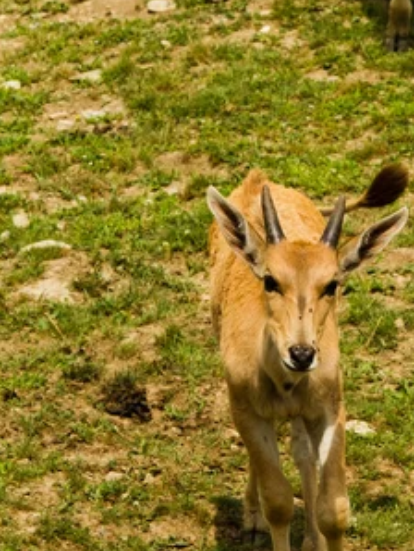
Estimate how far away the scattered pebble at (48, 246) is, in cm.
1335.9
